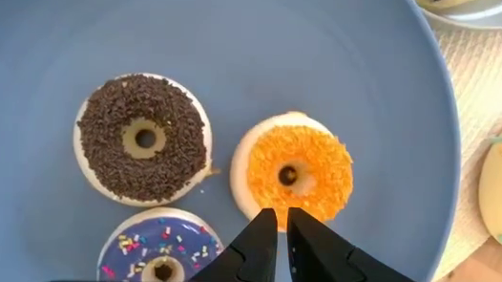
i wonder if the chocolate donut located at (142, 132) is wider than 6.4 cm
A. Yes
B. No
B
Please tell me whether the chocolate donut located at (142, 132) or the blue plate located at (327, 54) is farther from the camera.
A. the chocolate donut
B. the blue plate
B
what is distance of the purple mini donut located at (163, 243) to the camera
A. 10.2 cm
B. 7.1 cm
C. 14.6 cm
A
